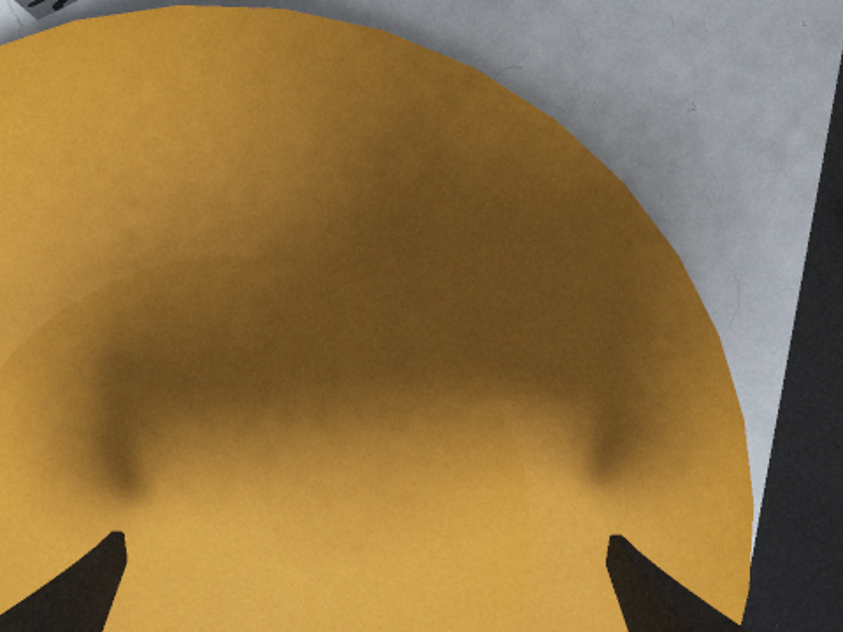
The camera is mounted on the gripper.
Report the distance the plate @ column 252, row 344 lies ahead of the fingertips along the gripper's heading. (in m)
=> around 0.026 m
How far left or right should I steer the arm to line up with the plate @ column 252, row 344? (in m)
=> left by 0.027 m
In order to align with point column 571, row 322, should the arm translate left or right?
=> right
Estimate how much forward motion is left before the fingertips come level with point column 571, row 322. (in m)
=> around 0.028 m
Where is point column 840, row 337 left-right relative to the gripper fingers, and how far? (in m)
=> right by 0.125 m
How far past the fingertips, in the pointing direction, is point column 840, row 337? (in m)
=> around 0.045 m
